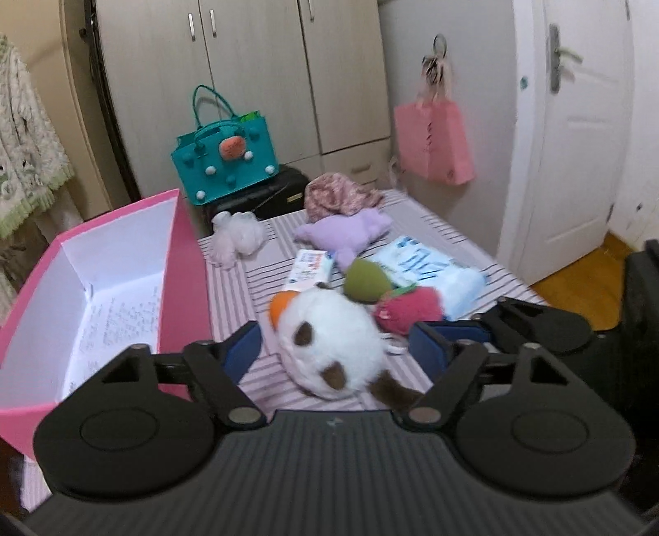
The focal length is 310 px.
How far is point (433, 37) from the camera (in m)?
0.800
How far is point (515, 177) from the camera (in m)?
0.762
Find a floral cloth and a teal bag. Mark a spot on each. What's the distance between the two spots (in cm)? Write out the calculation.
Floral cloth: pixel (340, 196), depth ≈ 37.1 cm
Teal bag: pixel (225, 157), depth ≈ 78.8 cm
Gap in the image plane ≈ 36.5 cm
Depth gap = 78.8 - 37.1 = 41.7 cm
Straight-line distance = √(gap in the image plane² + depth gap²) = √(36.5² + 41.7²) = 55.4 cm
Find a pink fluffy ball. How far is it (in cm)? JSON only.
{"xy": [412, 309], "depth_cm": 23.3}
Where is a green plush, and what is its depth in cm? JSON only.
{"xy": [367, 280], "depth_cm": 28.9}
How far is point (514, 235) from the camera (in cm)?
89.3
